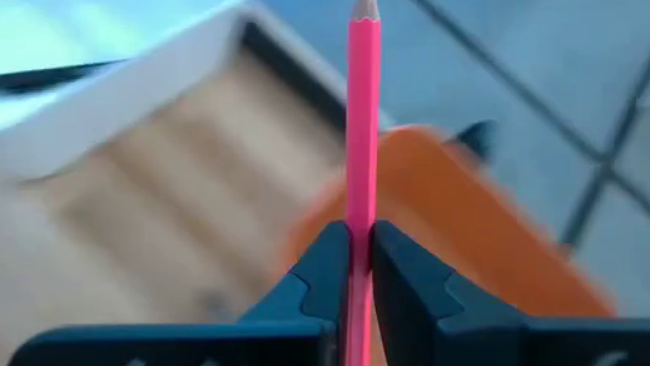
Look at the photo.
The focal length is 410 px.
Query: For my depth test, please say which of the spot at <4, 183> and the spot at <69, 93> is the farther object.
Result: spot at <4, 183>
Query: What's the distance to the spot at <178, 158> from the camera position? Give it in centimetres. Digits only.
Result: 28.9
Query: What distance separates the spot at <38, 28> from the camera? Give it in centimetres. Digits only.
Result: 28.6
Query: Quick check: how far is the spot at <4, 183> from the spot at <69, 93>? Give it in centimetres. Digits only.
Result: 8.9
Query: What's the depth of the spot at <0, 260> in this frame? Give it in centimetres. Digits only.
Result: 23.5
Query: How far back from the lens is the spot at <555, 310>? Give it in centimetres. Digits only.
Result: 27.3
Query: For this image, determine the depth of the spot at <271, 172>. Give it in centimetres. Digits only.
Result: 30.7
